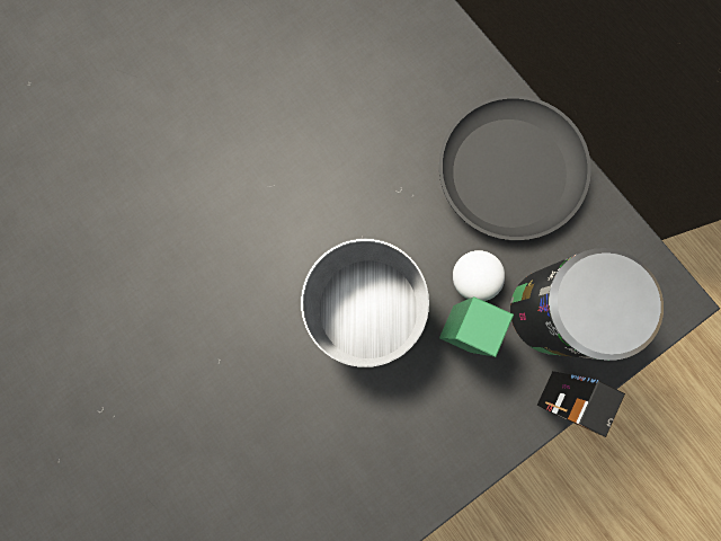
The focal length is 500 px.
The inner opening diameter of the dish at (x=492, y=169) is 0.12 m.
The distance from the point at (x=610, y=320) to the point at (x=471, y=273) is 0.11 m.
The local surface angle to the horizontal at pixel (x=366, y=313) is 0 degrees.
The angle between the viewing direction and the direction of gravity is 8 degrees.
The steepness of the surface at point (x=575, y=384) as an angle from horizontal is 90 degrees.
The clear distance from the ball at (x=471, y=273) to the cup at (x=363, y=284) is 0.03 m.
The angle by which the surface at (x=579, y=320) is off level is 0 degrees.
